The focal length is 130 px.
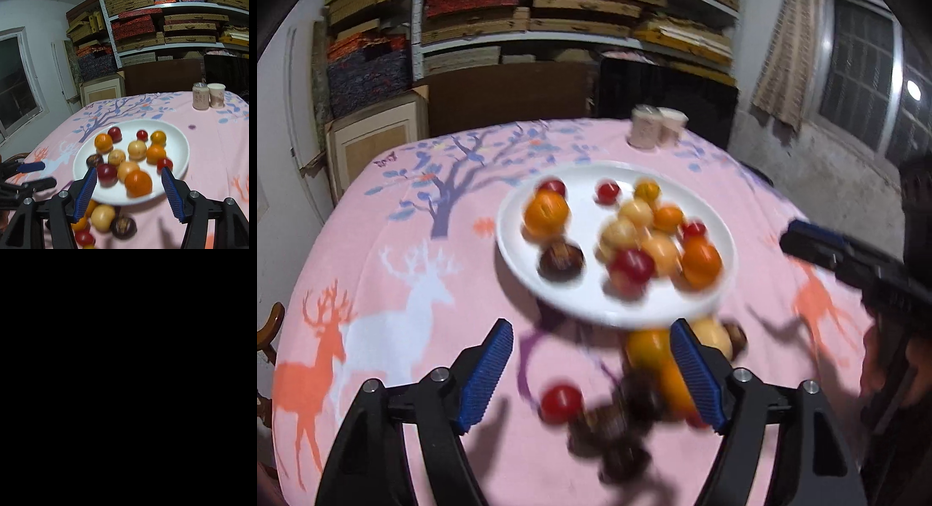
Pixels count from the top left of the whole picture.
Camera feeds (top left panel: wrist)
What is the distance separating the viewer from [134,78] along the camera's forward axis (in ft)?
4.476

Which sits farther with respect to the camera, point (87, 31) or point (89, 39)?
point (89, 39)

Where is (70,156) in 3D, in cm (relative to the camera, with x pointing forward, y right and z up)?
(36.1, -16.3, -9.2)

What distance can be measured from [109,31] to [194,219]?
1.615 meters

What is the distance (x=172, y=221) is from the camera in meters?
0.142

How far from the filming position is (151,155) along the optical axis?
244 mm

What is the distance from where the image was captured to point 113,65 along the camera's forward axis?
1471mm

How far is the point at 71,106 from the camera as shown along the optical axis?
1.611 m

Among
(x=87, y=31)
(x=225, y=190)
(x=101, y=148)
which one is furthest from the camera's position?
(x=87, y=31)

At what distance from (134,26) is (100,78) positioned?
726mm

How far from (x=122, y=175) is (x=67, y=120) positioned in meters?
0.505

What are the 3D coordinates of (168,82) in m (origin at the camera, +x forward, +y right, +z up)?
(1.239, 0.448, 0.443)

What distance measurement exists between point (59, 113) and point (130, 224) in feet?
5.148

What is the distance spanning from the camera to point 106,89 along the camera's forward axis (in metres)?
1.481

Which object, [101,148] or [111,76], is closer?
[101,148]

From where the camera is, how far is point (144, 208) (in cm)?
17.9

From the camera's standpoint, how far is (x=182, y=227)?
0.128 meters
